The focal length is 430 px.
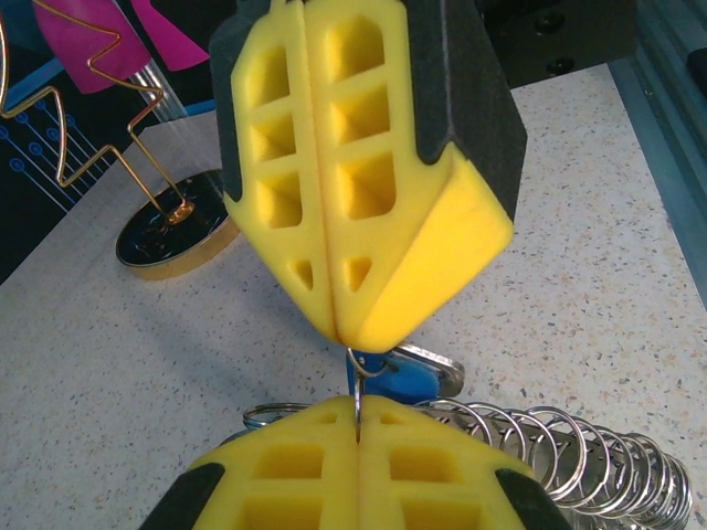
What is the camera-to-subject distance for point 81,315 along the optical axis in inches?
16.90

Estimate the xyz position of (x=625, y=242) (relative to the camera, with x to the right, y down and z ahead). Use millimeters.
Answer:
(178, -14, 279)

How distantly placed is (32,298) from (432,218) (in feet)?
1.850

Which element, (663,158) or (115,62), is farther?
(115,62)

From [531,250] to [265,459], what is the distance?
27.2 centimetres

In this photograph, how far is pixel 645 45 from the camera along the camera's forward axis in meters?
0.426

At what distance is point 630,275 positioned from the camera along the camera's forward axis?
262 millimetres

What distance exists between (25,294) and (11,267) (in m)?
0.082

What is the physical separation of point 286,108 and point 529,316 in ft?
0.763

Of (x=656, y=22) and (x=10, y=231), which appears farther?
(x=10, y=231)

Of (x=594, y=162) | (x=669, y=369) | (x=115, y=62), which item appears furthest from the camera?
(x=115, y=62)

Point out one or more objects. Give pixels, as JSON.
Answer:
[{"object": "keyring", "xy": [357, 400]}]

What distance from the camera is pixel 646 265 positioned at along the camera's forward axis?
26.3 cm

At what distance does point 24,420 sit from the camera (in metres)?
0.353

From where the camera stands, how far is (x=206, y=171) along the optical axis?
509 millimetres

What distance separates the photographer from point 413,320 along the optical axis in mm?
83

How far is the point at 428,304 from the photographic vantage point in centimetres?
8.2

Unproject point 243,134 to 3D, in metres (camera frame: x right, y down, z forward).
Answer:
(-0.022, -0.026, 0.085)
